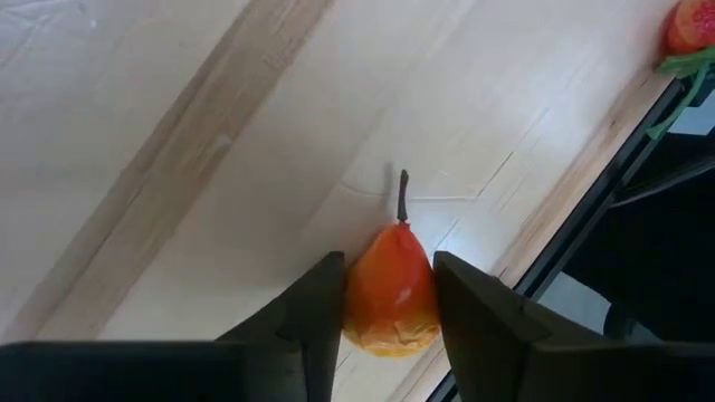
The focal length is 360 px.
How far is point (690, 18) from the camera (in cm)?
11.9
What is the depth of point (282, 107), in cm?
7.9
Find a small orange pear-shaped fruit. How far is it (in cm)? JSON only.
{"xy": [389, 293], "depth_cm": 9.2}
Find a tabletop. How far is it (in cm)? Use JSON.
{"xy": [223, 168], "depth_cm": 7.8}
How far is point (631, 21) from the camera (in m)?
0.111
